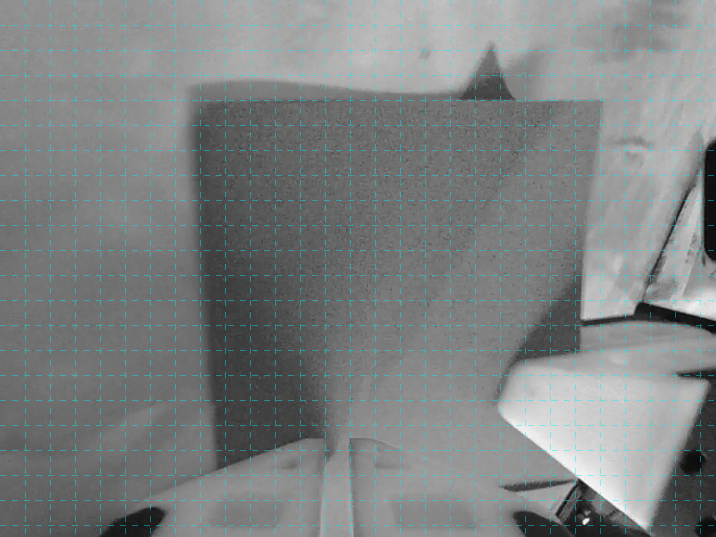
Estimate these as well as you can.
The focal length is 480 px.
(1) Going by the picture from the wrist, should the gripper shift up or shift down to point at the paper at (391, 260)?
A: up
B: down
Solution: A
